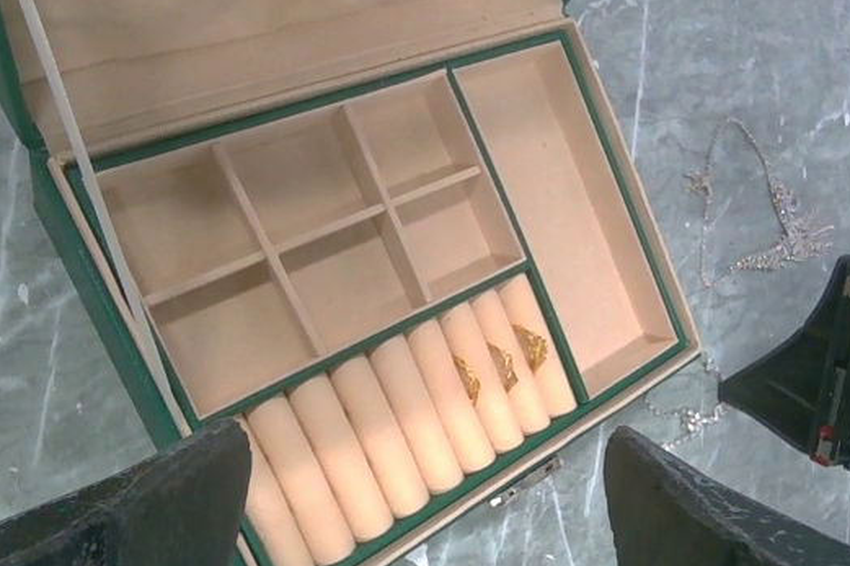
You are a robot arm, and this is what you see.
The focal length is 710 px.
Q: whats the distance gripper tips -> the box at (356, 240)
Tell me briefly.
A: From the fingertips, the distance to the box at (356, 240) comes to 14.2 cm.
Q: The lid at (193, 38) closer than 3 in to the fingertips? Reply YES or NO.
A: NO
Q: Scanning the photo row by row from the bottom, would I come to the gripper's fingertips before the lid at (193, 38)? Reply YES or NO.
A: YES.
